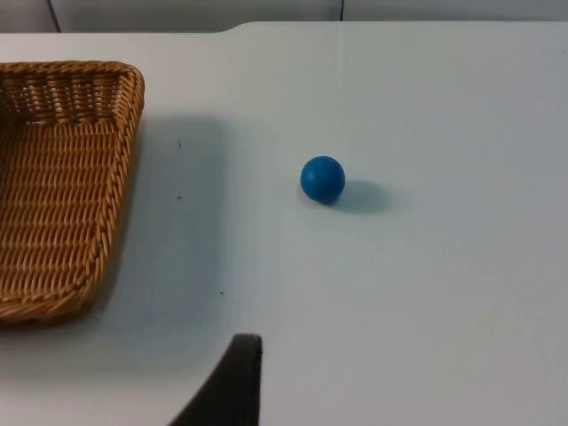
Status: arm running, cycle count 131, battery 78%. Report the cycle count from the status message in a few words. 131 cycles
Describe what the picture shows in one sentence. A small blue ball sits on a pale tabletop to the right of a brown woven basket, with a dark gripper part at the bottom edge.
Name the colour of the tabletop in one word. White
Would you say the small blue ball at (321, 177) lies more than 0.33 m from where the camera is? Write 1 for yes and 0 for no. 1
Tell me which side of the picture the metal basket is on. The basket is woven wicker rather than metal, and it is on the left.
